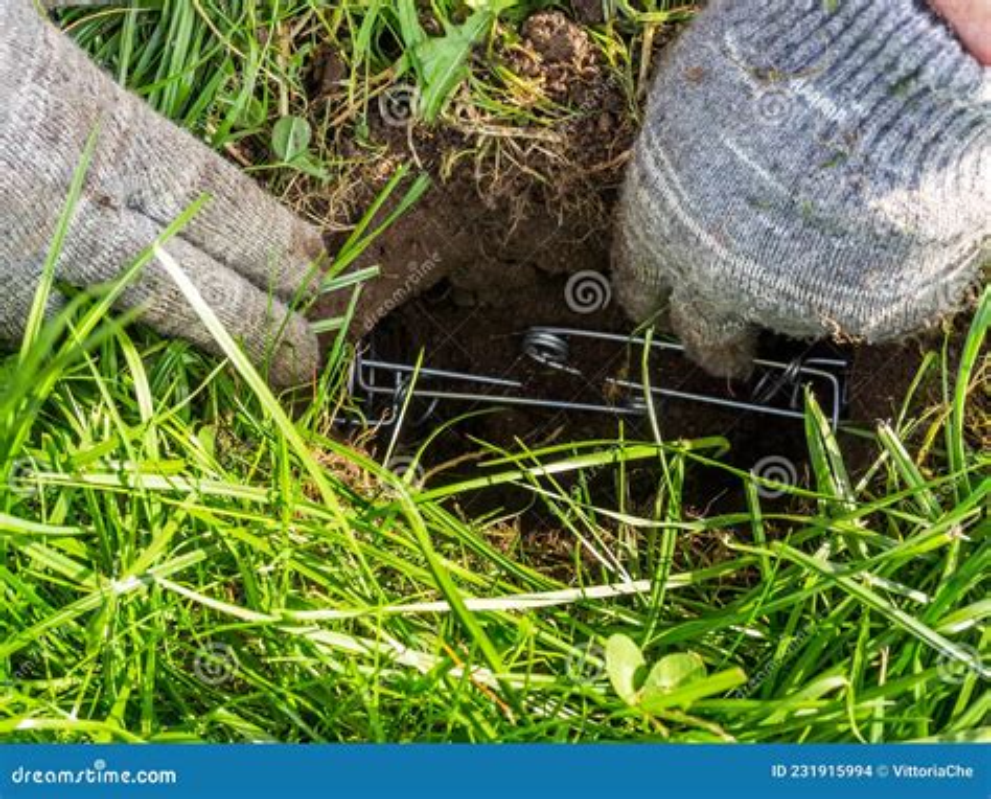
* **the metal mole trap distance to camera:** 66.3cm.
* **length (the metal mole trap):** 17.0cm.
